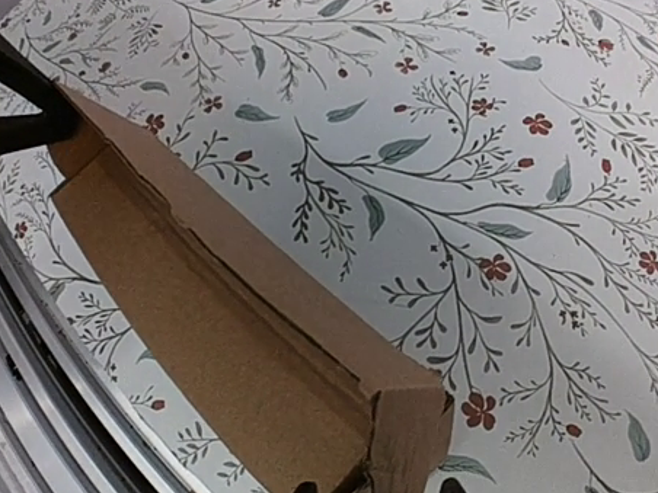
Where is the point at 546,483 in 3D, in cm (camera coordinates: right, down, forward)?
(10.1, 11.3, 20.1)

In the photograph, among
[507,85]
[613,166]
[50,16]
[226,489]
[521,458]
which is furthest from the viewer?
[50,16]

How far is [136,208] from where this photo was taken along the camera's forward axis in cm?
18.0

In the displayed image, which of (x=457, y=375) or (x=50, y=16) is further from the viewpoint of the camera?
(x=50, y=16)

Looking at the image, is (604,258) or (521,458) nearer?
(521,458)

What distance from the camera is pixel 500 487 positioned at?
0.674 feet

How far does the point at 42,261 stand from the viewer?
0.308m

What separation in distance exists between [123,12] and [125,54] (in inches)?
2.58

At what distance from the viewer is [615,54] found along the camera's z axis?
0.922 feet

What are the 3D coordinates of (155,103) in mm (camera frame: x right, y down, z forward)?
(-128, -103, 338)

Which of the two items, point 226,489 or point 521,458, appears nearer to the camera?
point 521,458

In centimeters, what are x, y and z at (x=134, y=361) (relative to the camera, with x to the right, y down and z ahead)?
(-11.2, 6.5, 26.7)

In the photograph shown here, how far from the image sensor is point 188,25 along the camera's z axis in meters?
0.367

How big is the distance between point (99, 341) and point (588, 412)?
0.274 metres

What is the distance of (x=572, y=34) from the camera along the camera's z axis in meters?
0.293

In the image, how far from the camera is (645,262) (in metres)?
0.229

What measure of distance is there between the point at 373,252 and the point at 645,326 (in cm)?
15.1

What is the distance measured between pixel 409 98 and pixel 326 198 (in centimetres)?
8.4

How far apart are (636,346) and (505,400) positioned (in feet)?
0.246

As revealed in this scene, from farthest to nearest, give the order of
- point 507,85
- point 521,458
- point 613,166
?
point 507,85 > point 613,166 > point 521,458

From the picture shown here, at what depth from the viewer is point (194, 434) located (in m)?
0.244

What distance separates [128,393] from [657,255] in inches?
11.97

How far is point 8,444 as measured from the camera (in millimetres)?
262
